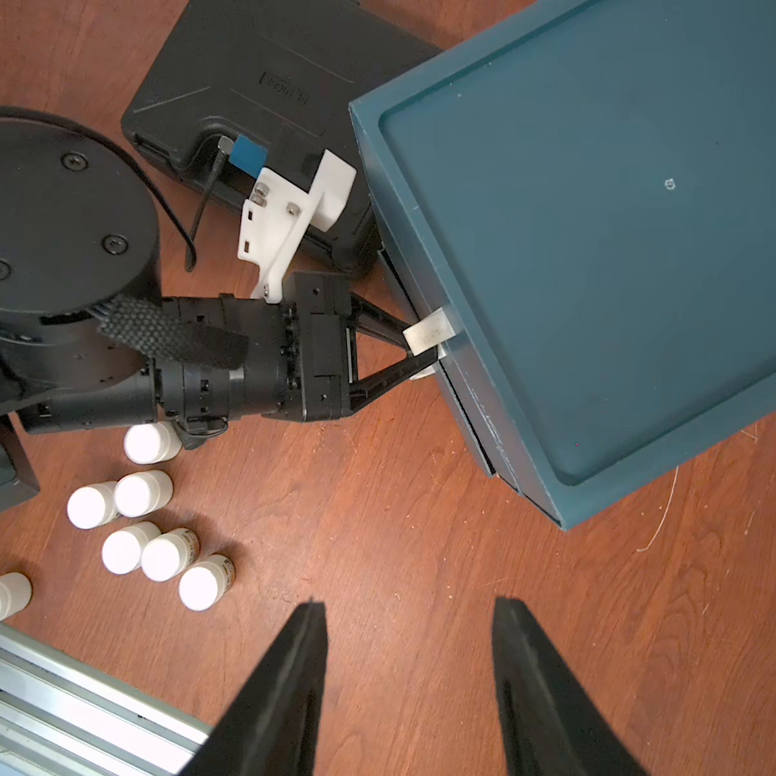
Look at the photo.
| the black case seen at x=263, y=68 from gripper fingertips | 40.7 centimetres |
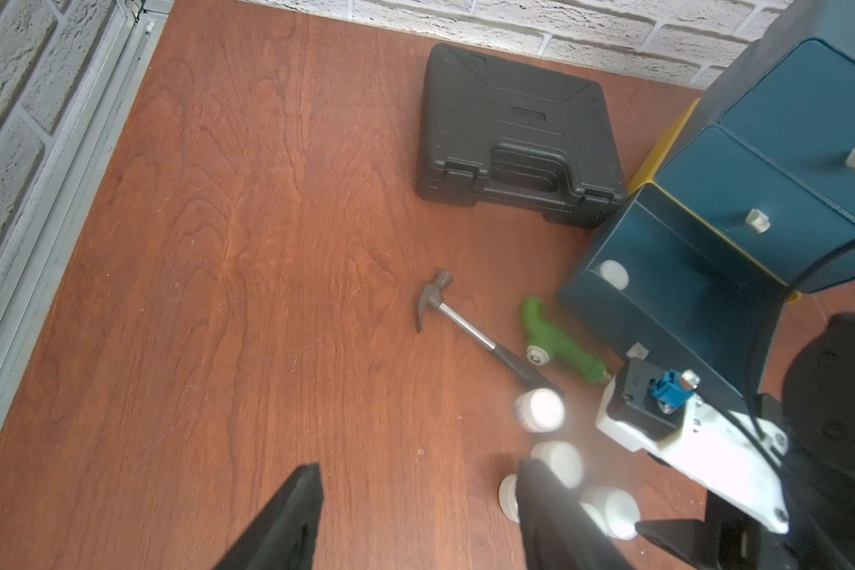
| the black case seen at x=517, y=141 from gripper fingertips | 35.4 centimetres |
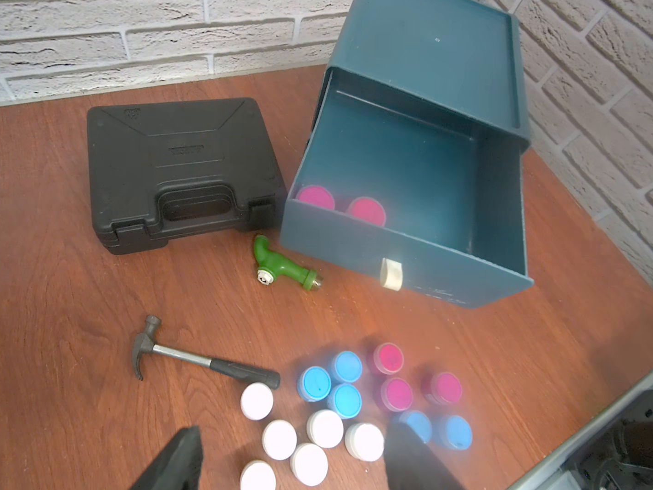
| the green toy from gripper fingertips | 31.3 centimetres |
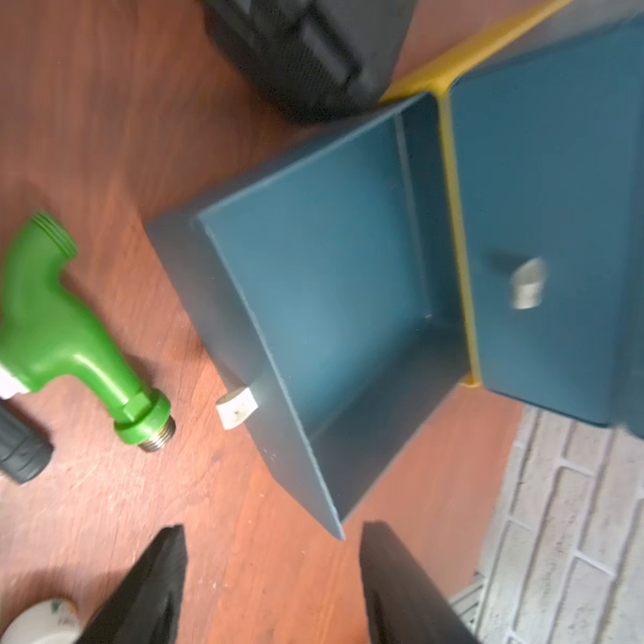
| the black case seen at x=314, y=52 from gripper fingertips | 16.0 centimetres |
